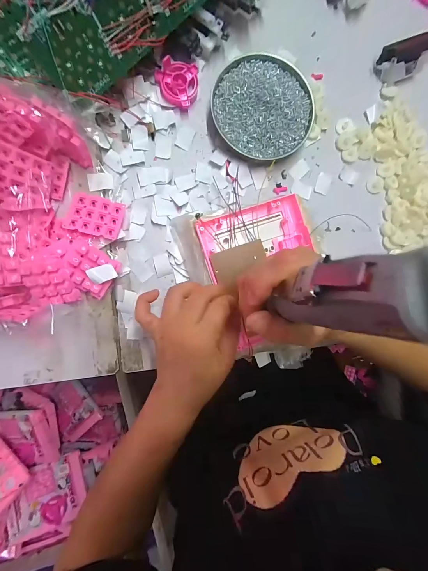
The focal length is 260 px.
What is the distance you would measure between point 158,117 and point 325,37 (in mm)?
271

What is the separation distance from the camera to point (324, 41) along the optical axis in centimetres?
36.8

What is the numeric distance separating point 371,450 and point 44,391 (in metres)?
0.679

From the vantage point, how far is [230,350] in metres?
0.269

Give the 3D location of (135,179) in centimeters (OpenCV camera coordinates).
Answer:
(-10.3, -13.8, 33.6)

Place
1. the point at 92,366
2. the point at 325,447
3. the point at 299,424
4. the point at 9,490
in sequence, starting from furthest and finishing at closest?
the point at 9,490 > the point at 92,366 > the point at 299,424 > the point at 325,447

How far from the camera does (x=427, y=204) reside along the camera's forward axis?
375 millimetres

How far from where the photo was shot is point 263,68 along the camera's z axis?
1.104 ft

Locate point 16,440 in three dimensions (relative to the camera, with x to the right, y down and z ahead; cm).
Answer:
(-45.9, 36.1, 59.6)

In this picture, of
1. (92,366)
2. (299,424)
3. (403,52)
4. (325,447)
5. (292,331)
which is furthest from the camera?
(403,52)

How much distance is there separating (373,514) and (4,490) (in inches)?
26.32

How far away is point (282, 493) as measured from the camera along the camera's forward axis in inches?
8.22

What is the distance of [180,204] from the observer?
1.114 ft

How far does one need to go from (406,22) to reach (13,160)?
1.871 feet

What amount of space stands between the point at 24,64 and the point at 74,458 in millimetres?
719

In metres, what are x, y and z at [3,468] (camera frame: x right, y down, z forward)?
(-0.428, 0.371, 0.521)

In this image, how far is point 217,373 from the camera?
24.6cm

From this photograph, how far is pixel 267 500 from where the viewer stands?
8.26 inches

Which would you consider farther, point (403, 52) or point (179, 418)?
point (403, 52)

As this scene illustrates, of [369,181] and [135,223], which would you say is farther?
[369,181]

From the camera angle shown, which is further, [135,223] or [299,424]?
[135,223]

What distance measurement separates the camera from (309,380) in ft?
1.293

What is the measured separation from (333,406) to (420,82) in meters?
0.493
